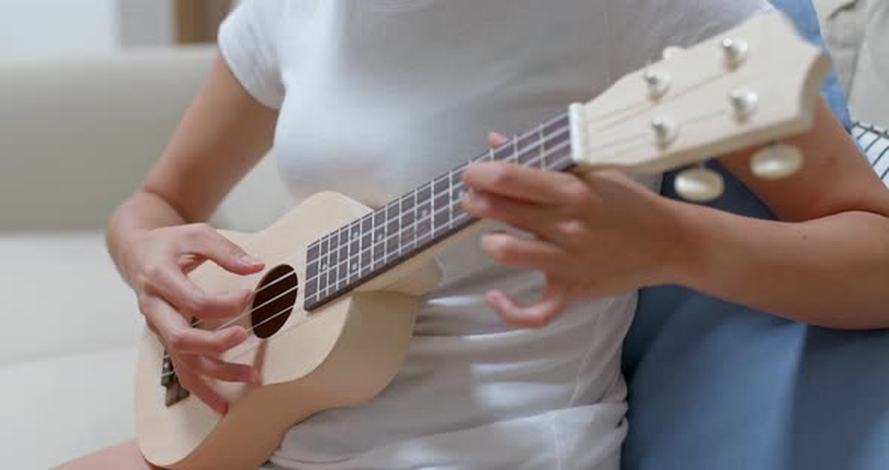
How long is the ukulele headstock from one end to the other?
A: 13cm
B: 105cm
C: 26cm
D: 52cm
A

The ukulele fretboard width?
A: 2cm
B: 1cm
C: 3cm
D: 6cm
C

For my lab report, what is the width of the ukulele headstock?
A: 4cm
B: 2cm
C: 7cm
C

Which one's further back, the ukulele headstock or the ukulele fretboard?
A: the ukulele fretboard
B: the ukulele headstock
A

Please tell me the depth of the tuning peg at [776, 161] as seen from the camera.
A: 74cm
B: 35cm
A

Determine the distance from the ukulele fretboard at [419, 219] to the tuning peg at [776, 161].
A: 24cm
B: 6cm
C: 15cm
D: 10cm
A

